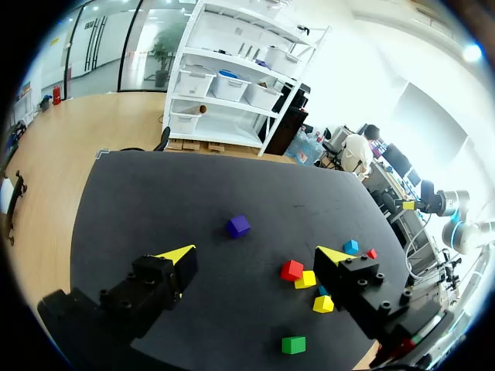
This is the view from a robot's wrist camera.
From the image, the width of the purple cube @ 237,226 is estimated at 0.041 m.
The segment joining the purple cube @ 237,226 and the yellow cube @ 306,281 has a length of 0.168 m.
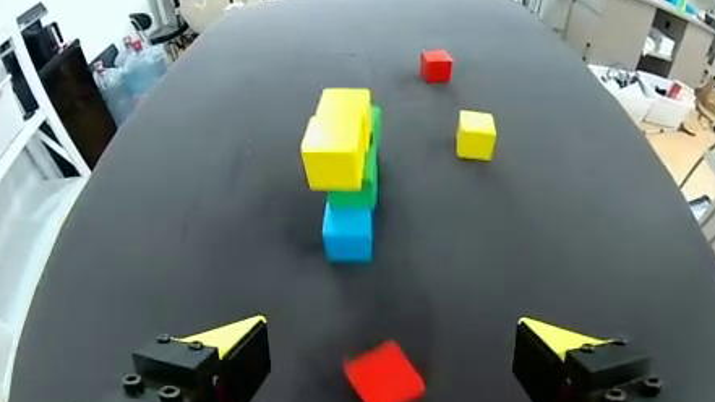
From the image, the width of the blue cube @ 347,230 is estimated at 0.031 m.
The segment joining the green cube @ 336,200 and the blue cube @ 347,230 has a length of 0.022 m.
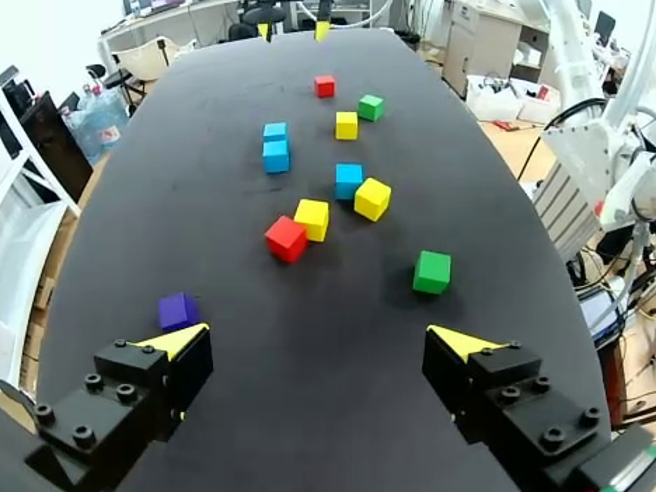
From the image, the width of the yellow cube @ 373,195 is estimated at 0.039 m.
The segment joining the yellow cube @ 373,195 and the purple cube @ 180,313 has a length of 0.231 m.
